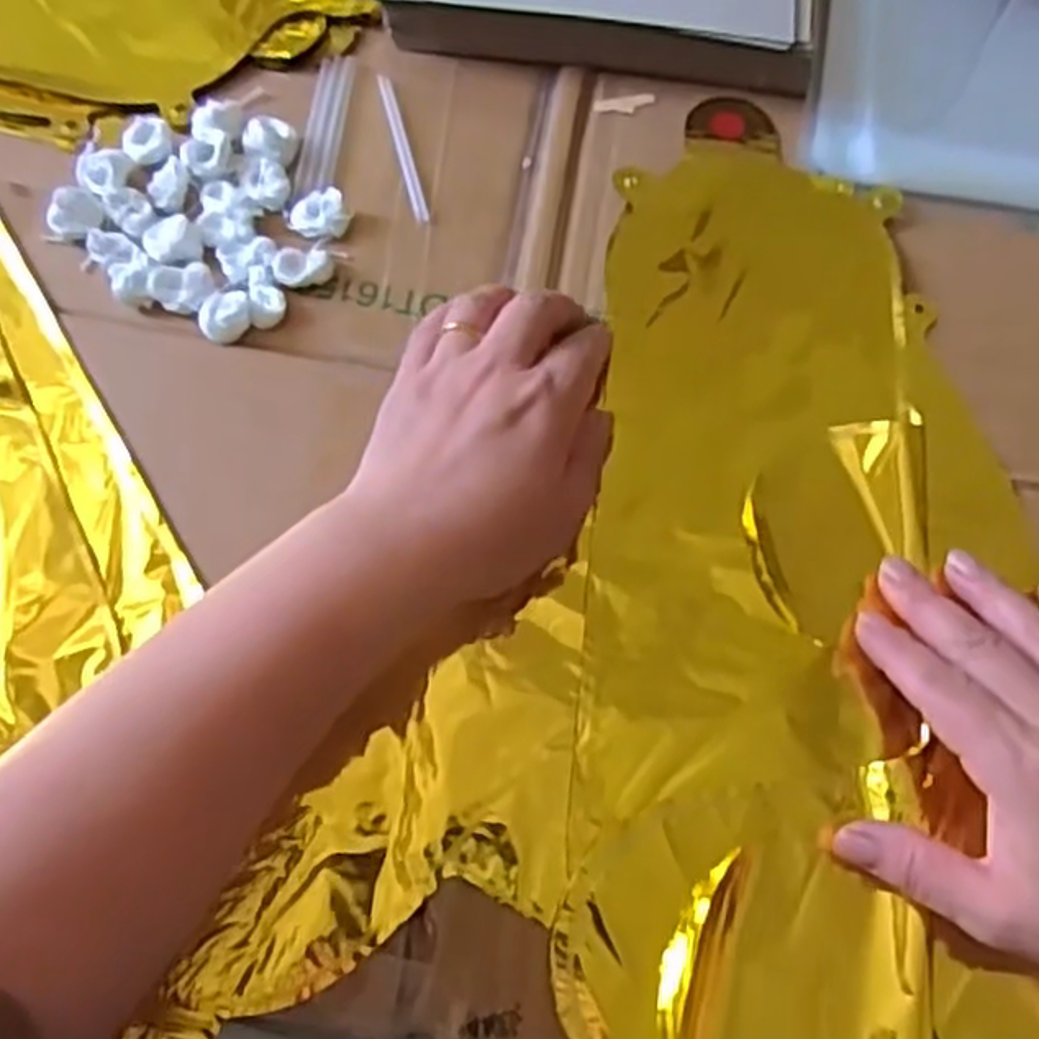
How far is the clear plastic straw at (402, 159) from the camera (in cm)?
45.9
